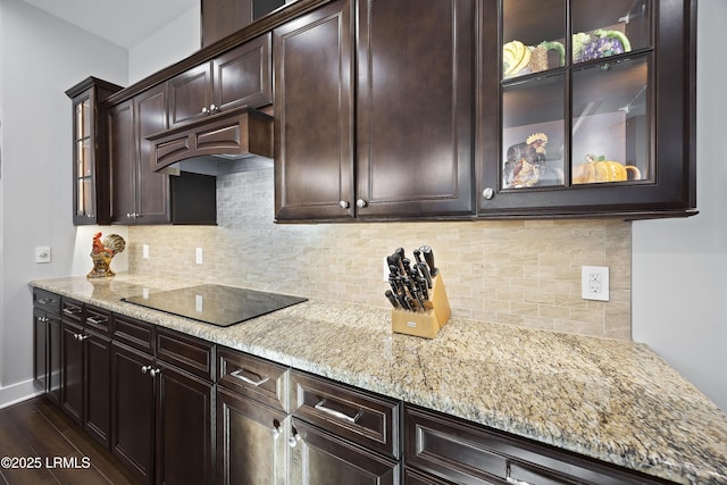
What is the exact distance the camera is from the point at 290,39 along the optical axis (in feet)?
4.83

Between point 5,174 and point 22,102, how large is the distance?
58cm

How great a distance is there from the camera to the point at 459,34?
1.08 m

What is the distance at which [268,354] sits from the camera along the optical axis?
3.61 feet

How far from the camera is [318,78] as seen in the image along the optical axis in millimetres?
1386

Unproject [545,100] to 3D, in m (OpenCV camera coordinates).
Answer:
(0.57, -0.45, 0.98)

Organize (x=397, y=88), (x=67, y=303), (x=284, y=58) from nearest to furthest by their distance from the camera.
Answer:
(x=397, y=88) → (x=284, y=58) → (x=67, y=303)

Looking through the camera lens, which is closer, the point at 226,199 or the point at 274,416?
the point at 274,416

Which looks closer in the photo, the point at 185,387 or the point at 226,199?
the point at 185,387

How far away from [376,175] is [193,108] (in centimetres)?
132

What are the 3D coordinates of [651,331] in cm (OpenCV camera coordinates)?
(101, 31, 109)

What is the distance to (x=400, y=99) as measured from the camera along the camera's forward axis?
1200 millimetres

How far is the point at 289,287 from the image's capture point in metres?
1.93

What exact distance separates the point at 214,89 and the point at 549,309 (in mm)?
2004

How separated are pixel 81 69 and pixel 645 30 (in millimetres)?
3911

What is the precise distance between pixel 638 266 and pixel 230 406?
5.28ft

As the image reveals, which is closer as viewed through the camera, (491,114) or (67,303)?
(491,114)

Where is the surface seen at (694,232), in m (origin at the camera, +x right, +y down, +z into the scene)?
(1.08, -0.03, 1.02)

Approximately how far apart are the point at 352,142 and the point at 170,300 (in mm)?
1371

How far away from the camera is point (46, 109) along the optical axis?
2.57 m

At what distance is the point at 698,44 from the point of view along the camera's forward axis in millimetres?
1008

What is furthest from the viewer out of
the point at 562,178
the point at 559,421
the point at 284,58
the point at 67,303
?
the point at 67,303

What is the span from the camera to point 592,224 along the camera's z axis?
1180 millimetres
